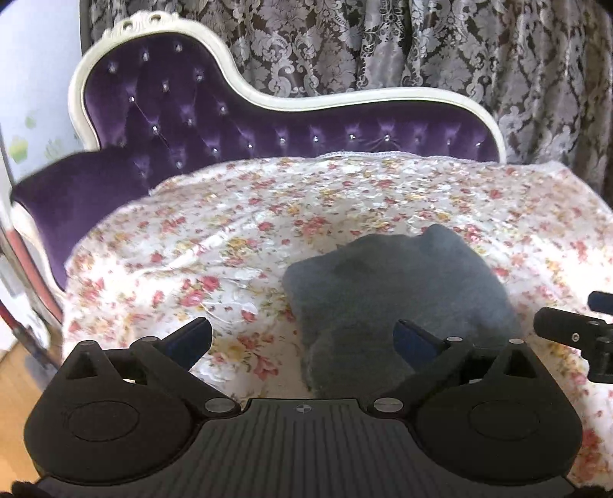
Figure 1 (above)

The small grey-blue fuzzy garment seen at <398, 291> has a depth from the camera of 24.9 centimetres.
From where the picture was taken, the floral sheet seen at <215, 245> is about 41.0 centimetres away.
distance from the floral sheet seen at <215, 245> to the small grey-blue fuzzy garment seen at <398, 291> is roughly 27.5 centimetres
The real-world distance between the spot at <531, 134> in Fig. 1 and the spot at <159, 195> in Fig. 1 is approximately 113.1 centimetres.
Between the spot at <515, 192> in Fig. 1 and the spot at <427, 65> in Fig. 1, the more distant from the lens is the spot at <427, 65> in Fig. 1.
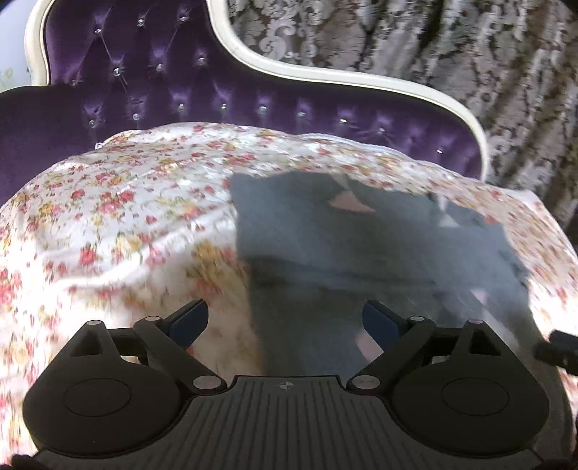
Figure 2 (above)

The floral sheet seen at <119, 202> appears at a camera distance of 28.5 centimetres.
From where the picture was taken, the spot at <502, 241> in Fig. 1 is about 36.7 centimetres away.
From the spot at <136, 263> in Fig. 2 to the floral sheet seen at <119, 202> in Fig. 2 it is 11.1 centimetres.
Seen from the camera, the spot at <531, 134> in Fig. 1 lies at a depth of 64.8 centimetres.
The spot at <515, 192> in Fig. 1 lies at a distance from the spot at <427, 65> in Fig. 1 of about 45.4 centimetres.
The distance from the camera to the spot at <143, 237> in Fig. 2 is 25.0 centimetres.
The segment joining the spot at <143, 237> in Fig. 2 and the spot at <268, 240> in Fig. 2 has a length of 13.1 centimetres.
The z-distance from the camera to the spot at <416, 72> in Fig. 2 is 52.0 centimetres.
